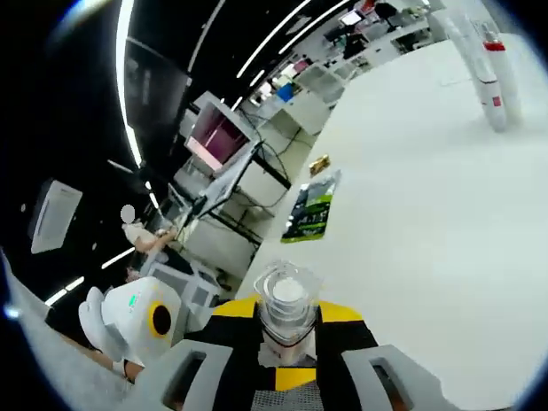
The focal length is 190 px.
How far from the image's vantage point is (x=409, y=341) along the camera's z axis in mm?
103

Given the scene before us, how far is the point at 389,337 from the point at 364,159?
308mm

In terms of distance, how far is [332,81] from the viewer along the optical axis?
1.467 metres

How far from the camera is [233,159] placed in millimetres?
714

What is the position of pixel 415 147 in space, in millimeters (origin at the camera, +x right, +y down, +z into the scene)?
(232, -101, 236)

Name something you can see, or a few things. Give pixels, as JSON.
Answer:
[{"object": "clear cap", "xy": [284, 298]}]

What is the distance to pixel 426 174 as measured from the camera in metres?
0.196

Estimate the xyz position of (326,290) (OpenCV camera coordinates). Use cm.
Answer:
(6.8, 11.1, 22.1)

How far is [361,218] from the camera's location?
0.253 m

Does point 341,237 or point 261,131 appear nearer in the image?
point 341,237

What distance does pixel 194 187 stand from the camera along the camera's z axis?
16.550ft

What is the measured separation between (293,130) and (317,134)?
972 mm

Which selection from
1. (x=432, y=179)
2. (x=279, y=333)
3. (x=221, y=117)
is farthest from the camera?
(x=221, y=117)

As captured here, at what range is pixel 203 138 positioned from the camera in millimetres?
704

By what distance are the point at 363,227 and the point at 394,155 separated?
0.148m

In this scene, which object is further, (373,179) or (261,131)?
(261,131)

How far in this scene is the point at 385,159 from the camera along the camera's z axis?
0.921ft

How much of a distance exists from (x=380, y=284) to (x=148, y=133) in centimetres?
101.2
